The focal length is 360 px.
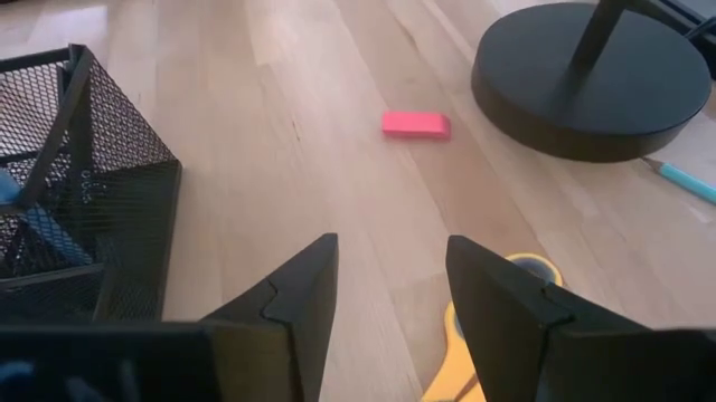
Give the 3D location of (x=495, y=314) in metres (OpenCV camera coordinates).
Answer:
(0.030, 0.025, 0.078)

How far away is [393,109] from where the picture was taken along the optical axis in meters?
0.285

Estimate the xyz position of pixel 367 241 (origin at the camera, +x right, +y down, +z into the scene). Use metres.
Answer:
(0.006, 0.026, 0.219)

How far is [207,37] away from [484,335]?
1.288 feet

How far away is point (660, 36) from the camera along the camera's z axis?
273 millimetres

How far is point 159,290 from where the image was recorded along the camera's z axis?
0.207 metres

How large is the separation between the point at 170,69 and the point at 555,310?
14.81 inches

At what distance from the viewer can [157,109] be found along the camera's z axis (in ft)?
1.005

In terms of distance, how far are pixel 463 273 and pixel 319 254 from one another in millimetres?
38

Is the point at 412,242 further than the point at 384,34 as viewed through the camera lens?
No

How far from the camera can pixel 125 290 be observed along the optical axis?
0.605 feet

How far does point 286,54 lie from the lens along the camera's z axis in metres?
0.341

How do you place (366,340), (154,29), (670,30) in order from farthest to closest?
(154,29), (670,30), (366,340)

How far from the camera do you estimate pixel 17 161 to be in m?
0.225

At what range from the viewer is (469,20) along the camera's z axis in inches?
13.84

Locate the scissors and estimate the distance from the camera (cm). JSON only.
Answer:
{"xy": [455, 365], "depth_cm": 17.0}

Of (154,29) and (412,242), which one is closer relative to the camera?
(412,242)

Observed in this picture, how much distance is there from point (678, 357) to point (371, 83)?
0.293m
